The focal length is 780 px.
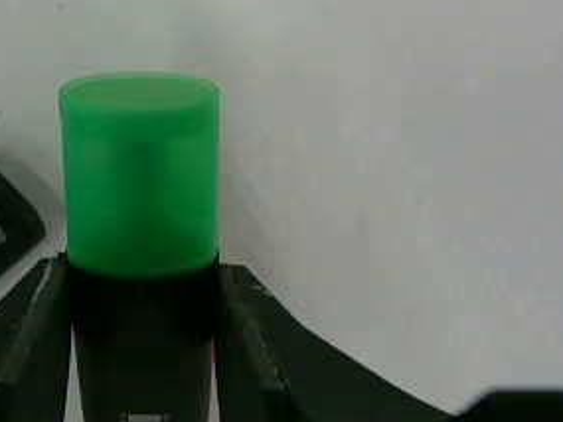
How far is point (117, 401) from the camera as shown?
13.8 cm

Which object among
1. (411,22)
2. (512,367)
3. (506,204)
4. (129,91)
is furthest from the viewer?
(512,367)

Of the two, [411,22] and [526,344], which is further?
[526,344]

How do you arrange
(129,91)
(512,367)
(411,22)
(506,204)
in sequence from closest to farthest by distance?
1. (129,91)
2. (411,22)
3. (506,204)
4. (512,367)

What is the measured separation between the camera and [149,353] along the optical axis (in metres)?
0.13

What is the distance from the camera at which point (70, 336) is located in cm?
10.1

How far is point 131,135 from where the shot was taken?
116mm

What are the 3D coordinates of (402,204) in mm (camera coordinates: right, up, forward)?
(27, 2, 187)

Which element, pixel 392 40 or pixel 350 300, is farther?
pixel 350 300

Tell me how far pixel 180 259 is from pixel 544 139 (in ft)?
0.32

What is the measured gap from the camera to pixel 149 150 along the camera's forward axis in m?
0.12

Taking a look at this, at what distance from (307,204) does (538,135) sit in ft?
0.18

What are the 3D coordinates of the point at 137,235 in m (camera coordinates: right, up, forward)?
(-0.023, -0.004, 0.125)

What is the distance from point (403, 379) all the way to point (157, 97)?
11.7 cm

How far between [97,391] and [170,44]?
7.2cm

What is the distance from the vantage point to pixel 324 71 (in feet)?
0.56

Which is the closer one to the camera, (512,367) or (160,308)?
(160,308)

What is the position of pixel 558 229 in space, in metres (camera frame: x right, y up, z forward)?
(0.064, -0.004, 0.199)

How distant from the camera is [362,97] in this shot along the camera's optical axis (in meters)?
0.17

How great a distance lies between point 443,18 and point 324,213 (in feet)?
0.16

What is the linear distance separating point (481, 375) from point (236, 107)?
0.321ft

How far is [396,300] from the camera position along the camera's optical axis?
19.8 centimetres

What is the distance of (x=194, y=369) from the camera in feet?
0.30
